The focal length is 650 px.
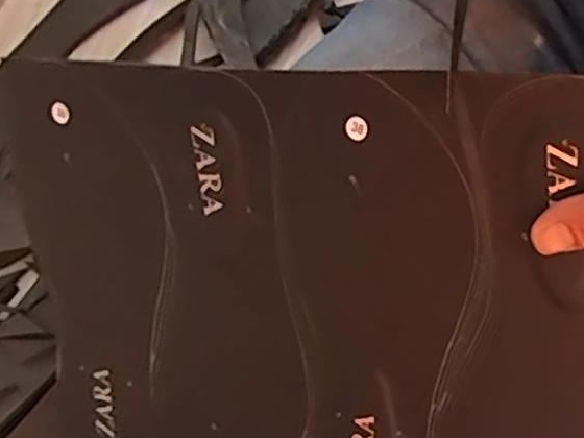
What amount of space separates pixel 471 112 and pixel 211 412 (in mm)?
234

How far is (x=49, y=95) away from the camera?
0.39 m

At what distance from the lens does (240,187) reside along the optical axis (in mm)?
344

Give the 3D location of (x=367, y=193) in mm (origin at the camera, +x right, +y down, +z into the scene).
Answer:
(37, -12, 309)

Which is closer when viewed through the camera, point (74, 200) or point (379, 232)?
point (379, 232)

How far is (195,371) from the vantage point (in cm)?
39.0

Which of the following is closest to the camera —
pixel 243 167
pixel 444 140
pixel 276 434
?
pixel 444 140

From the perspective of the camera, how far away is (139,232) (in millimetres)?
378

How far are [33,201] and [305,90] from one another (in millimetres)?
187

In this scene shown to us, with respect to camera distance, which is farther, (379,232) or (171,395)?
(171,395)

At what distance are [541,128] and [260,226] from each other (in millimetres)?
151

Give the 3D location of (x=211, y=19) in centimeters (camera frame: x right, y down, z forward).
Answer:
(-5.9, -16.1, 56.5)

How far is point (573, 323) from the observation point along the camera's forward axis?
28.0 cm

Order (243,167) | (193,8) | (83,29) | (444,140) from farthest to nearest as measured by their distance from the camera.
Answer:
(83,29) > (193,8) > (243,167) > (444,140)

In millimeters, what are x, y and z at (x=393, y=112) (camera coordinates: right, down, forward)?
(47, -48, 293)

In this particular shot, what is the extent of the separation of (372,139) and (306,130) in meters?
0.03

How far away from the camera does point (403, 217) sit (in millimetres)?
304

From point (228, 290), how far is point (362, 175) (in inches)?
4.06

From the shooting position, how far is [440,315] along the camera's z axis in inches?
12.04

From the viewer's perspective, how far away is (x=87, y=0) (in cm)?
63.3

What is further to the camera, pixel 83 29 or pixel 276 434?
pixel 83 29

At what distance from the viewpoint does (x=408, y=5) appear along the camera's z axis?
411 mm

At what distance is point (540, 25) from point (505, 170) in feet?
0.54
